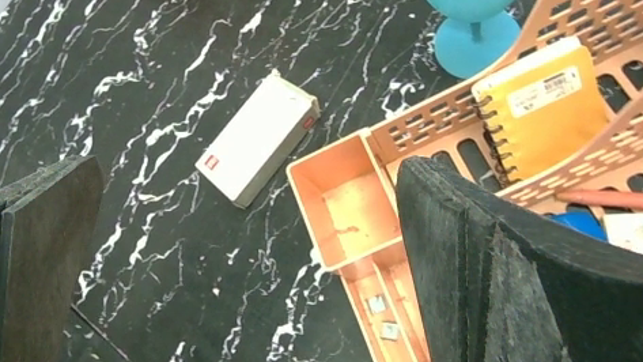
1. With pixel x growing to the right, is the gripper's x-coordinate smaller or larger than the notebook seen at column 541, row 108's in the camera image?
smaller
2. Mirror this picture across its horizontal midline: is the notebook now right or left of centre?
right
